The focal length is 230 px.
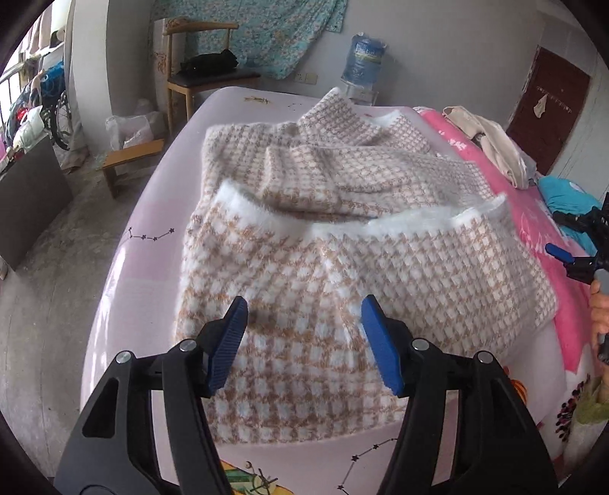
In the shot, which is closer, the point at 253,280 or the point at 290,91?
the point at 253,280

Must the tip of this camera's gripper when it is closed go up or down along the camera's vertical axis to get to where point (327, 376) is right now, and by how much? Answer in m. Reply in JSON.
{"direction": "down", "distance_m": 0.046}

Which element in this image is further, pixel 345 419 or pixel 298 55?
pixel 298 55

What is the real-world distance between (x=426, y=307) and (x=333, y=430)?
0.112m

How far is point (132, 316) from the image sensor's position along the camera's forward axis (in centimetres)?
14.1

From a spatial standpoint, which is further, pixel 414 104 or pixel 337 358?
pixel 414 104

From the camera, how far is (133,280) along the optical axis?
0.158m

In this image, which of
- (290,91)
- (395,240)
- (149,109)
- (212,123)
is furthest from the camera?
(290,91)

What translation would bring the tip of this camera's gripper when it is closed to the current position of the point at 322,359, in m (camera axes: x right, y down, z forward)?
(0.010, 0.037, 0.001)

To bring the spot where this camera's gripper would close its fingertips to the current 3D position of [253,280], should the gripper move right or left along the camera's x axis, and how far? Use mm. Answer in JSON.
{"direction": "left", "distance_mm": 36}

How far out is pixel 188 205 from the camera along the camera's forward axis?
0.713 feet

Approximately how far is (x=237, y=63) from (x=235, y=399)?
4.558 feet

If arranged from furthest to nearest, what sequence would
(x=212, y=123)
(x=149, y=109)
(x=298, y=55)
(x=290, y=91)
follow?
(x=290, y=91) → (x=298, y=55) → (x=149, y=109) → (x=212, y=123)

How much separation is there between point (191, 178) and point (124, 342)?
19.1 centimetres

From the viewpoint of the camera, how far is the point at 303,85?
149.5 centimetres

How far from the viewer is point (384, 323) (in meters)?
0.094

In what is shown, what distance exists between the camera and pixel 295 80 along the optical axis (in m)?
1.449

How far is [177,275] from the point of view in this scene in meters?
0.171

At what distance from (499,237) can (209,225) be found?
0.916 ft

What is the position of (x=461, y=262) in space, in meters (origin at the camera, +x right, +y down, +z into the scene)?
(0.146, 0.018, 0.184)

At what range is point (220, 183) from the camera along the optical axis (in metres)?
0.210

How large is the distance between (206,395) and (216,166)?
0.214 m

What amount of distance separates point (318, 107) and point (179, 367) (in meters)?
0.396

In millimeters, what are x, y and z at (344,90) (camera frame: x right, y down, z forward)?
(273, -1082, 1379)

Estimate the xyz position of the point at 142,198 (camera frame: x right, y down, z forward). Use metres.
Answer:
(-0.189, -0.052, 0.219)

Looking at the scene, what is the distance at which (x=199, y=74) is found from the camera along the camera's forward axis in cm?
81.6

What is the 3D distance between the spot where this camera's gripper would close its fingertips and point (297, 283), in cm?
3.4
